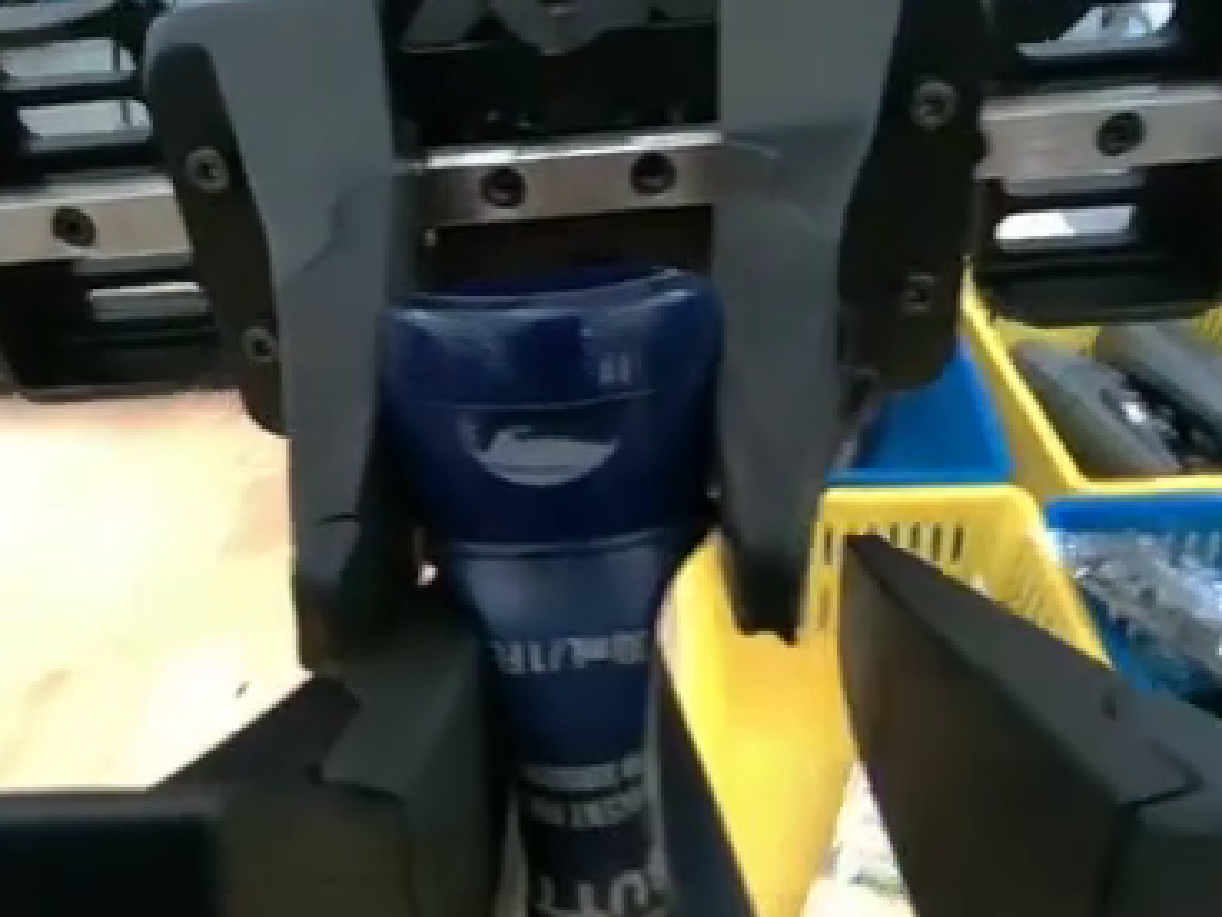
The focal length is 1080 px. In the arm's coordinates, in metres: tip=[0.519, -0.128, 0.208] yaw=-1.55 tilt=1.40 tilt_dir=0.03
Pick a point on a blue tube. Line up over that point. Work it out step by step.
Blue tube: pixel (546, 606)
Where the gripper would land: (679, 574)
Offset right in the image: about -0.012 m
Offset up in the image: about -0.020 m
Image right, in the arm's axes = (cos(yaw), sin(yaw)) = (cos(-1.55), sin(-1.55)) = (0.021, -1.000)
Image up, in the arm's axes = (-sin(yaw), cos(yaw)) = (1.000, 0.021)
Move = offset right * image right + offset up * image up = -0.012 * (0.021, -1.000) + (-0.020) * (1.000, 0.021) = (-0.020, 0.012) m
New position = tip + move = (0.519, -0.128) + (-0.020, 0.012) = (0.499, -0.116) m
Length of the move = sqrt((-0.020)^2 + 0.012^2) = 0.023 m
Lined up before the move (within 0.02 m)? 0.023 >= 0.02, so no
